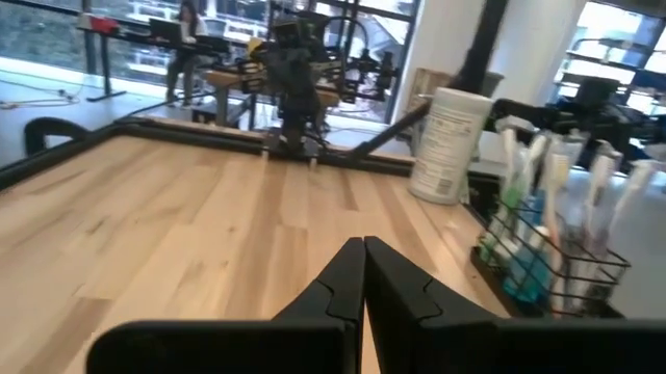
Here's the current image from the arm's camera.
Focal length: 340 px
Query: Is the white round container @ [461, 108] too wide to fit in a gripper that opens to 7 cm?
Result: yes
Query: quick one: in the image, would the white round container @ [461, 108] go down or up to get to the low black holder @ [535, 291]?
Result: down
Query: Suppose the white round container @ [461, 108] doesn't move. Would the low black holder @ [535, 291] have to travel farther from the camera or closer to the camera to reach it?
Result: farther
Query: Which side of the image should the low black holder @ [535, 291] move toward to become horizontally centred?
Result: left
